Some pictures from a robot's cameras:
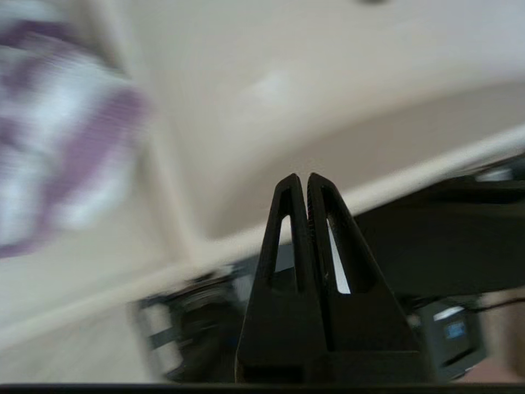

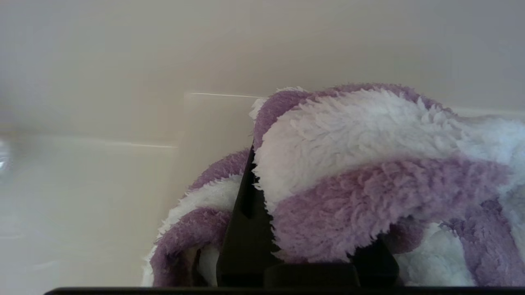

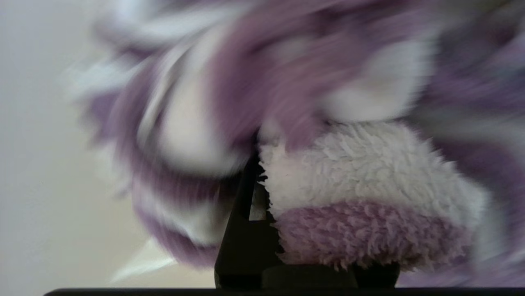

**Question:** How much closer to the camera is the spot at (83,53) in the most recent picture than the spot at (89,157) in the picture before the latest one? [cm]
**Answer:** 4.6cm

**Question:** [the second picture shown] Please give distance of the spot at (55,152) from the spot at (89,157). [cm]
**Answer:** About 2.9cm

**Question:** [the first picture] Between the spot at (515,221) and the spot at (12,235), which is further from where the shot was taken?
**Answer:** The spot at (515,221)

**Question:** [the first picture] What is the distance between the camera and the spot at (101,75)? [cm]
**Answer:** About 21.1cm

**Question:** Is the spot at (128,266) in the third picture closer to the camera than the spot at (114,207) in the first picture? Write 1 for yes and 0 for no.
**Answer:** 1

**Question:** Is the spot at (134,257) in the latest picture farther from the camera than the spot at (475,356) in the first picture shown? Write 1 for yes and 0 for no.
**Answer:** 0

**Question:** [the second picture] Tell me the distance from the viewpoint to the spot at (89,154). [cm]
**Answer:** About 20.9cm

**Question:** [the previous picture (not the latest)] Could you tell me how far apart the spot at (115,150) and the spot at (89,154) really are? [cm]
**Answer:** About 2.0cm

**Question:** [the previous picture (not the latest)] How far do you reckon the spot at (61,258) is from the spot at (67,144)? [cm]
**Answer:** About 9.0cm

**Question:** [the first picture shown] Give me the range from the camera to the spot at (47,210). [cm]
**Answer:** About 21.5cm

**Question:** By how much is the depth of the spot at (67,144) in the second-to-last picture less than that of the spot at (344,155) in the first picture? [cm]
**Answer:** 14.1cm

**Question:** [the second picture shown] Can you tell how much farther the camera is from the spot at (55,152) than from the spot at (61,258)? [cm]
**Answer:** About 3.8cm

